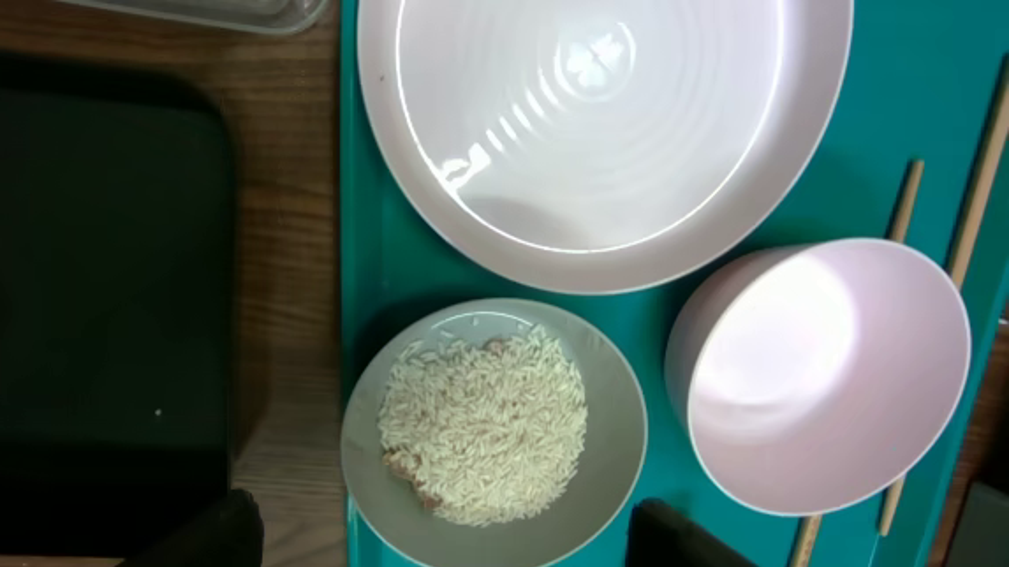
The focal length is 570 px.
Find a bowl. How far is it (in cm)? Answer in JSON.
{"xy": [509, 548], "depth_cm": 24.7}
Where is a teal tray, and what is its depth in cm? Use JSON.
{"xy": [928, 43], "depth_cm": 24.1}
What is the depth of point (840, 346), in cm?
26.8
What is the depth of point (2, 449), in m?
0.252
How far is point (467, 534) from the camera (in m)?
0.252
